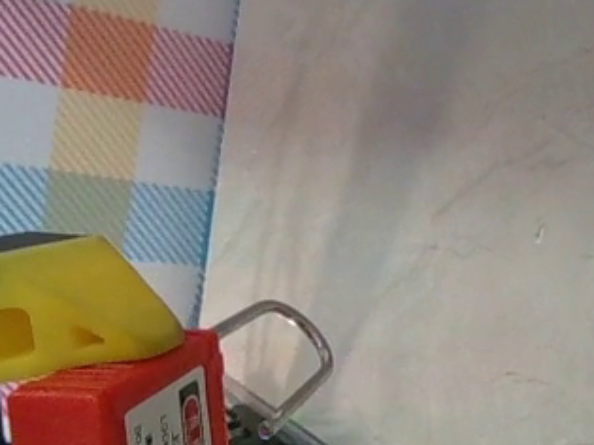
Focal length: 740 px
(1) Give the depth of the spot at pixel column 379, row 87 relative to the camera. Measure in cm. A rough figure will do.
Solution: 52
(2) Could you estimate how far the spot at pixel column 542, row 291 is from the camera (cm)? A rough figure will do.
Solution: 35
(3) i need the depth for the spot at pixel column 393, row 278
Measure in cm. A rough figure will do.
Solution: 48
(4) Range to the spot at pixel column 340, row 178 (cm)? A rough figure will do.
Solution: 56
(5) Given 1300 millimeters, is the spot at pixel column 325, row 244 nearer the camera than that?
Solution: yes
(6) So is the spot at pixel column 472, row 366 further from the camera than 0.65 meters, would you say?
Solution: no
